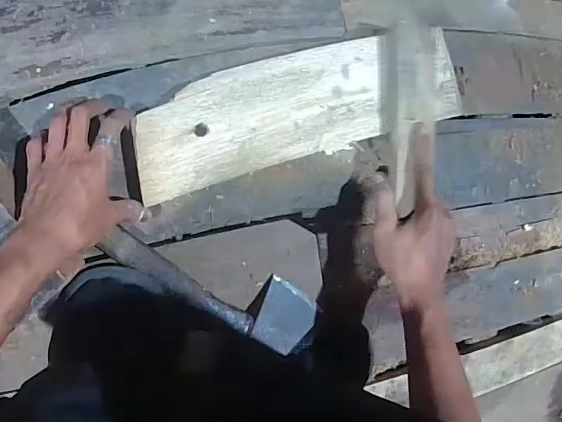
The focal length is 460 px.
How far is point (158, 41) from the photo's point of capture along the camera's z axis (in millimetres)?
440

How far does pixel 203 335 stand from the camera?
0.495 m

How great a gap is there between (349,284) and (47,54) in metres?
0.423

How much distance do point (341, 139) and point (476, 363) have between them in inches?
15.28

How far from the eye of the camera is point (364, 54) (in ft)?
1.533

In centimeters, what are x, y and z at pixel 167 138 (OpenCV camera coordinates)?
(-10.9, -7.4, 43.9)

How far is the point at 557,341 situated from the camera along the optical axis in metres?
0.641

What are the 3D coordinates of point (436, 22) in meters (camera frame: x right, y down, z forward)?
(0.193, -0.234, 0.500)

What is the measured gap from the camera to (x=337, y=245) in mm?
538

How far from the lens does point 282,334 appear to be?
50.7cm

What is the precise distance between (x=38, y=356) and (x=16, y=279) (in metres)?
0.215

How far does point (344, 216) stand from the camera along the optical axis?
21.24 inches

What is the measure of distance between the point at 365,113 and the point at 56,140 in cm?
31.3

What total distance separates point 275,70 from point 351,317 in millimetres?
290

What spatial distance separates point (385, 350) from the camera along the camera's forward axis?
22.68 inches

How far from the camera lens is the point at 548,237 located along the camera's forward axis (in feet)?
1.974

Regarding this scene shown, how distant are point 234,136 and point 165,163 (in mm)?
73

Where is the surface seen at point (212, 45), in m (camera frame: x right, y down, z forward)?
(-0.066, -0.177, 0.457)
